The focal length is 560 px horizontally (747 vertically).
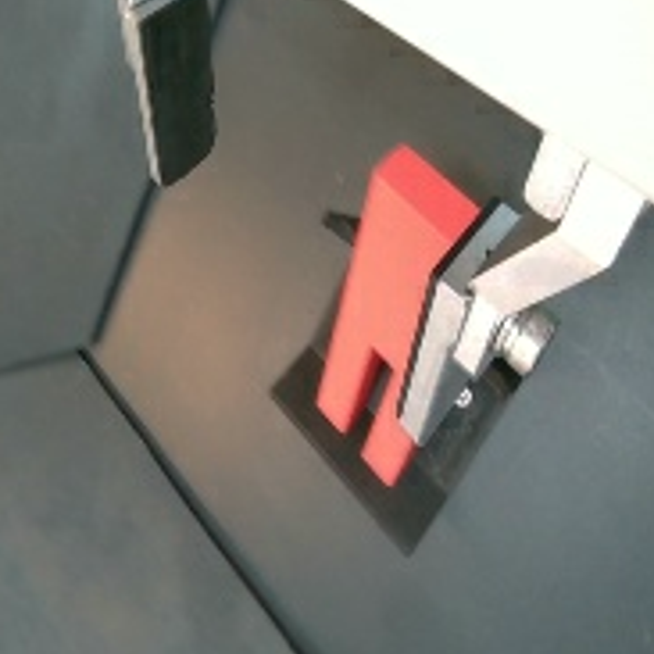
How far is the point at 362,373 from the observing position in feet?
1.06

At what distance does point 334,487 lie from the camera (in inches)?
15.69

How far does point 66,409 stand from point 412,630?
0.32m

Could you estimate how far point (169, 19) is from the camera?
0.14 meters

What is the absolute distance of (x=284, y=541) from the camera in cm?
41.8

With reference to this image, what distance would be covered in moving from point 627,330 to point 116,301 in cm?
38.0

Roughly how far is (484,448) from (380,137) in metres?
0.16

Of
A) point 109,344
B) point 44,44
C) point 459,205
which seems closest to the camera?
point 459,205

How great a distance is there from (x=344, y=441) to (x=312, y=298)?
82mm

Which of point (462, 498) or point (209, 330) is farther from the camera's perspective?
point (209, 330)

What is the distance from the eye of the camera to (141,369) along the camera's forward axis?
46.7 cm

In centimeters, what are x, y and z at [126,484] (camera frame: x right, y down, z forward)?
(-16.7, 9.8, 44.6)

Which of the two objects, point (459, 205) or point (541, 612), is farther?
point (541, 612)

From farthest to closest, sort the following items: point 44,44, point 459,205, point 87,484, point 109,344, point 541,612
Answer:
point 109,344 → point 87,484 → point 44,44 → point 541,612 → point 459,205

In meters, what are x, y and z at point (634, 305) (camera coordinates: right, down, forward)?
(0.165, -0.008, 0.321)

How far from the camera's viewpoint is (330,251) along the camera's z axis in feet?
1.28

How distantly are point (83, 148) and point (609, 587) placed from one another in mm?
423

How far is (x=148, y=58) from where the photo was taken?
0.456 feet

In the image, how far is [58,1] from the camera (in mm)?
385

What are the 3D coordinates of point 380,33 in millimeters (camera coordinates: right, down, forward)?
(33, -140, 370)

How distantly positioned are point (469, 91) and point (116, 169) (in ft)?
0.87

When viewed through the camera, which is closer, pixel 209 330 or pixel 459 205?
pixel 459 205

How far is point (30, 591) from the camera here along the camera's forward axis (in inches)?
15.91
